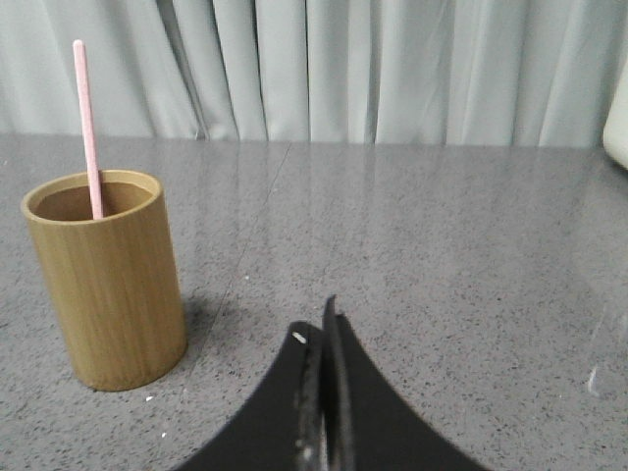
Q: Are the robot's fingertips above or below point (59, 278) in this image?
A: below
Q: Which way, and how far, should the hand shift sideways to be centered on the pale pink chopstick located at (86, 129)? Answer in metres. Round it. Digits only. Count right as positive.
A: -0.16
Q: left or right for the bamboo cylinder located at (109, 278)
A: left
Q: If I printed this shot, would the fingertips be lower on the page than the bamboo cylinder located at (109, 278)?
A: yes
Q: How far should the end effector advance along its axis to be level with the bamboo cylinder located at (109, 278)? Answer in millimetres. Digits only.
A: 160
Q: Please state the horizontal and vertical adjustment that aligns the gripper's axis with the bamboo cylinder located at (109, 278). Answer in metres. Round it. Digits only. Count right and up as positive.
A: -0.12, -0.06
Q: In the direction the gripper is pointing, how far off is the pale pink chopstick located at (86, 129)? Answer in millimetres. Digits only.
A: 232
